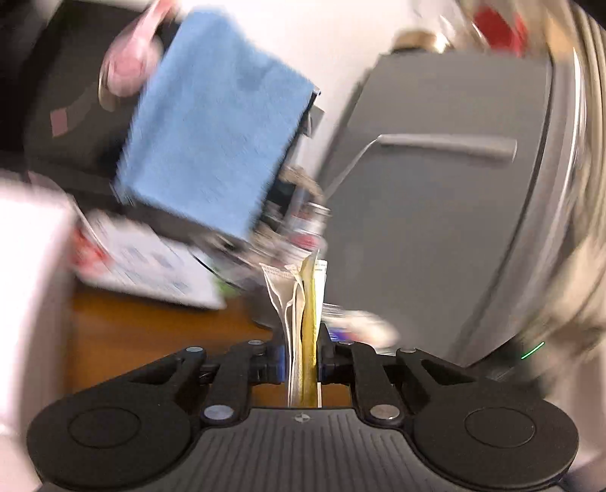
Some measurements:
The distance from the camera to the point at x=207, y=335 exceeds that to the point at x=239, y=409 by 29 centimetres.
The estimated depth of the point at x=402, y=99 from the camera is 53 centimetres.
Measured from the camera, the point at x=231, y=193 is 53 centimetres away.
The estimated depth of the point at x=169, y=265 from the camera is 40 centimetres.
In the real scene, the point at x=231, y=193 and the point at x=402, y=99 are separated by 44 centimetres, point to point.
In this image, the depth of the point at x=140, y=212 is roughly 52 centimetres.
Seen from the camera, the point at x=182, y=183 lies at a depth of 47 centimetres.
